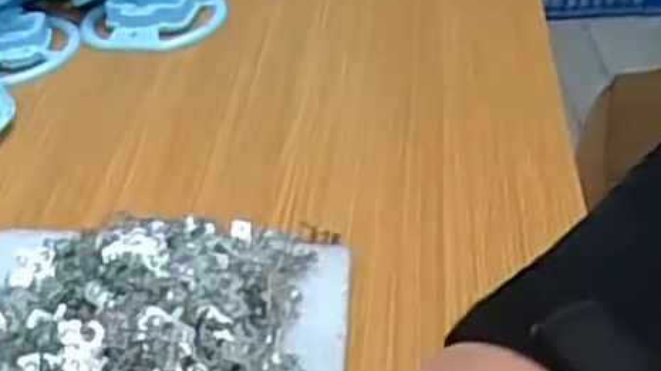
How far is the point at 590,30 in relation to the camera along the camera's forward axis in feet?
7.370

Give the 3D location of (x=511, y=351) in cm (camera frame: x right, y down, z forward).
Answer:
(4.7, 4.4, 27.2)

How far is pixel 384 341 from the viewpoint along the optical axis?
1.389 feet

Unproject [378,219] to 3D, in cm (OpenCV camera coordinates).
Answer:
(2.3, 1.6, 48.6)

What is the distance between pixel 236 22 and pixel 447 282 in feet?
1.061

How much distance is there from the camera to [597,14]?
2217mm

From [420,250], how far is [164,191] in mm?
148

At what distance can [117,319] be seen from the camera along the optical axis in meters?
0.370

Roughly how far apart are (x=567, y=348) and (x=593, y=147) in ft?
3.555

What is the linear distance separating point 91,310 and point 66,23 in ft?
1.245

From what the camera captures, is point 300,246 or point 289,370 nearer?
point 289,370

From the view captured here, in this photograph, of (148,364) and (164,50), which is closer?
(148,364)

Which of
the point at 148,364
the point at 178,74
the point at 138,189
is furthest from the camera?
the point at 178,74

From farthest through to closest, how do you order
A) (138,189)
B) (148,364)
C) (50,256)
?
(138,189)
(50,256)
(148,364)

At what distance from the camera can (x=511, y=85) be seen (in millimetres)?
601

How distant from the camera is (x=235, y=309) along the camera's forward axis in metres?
0.396

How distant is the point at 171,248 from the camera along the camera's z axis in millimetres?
427

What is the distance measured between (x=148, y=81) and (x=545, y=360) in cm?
42.1

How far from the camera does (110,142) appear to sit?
569 mm

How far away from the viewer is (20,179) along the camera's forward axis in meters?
0.540

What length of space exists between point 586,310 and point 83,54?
0.470 meters

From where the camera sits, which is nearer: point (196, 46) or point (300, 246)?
point (300, 246)

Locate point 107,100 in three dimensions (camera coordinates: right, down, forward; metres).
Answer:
(-0.145, -0.055, 0.612)
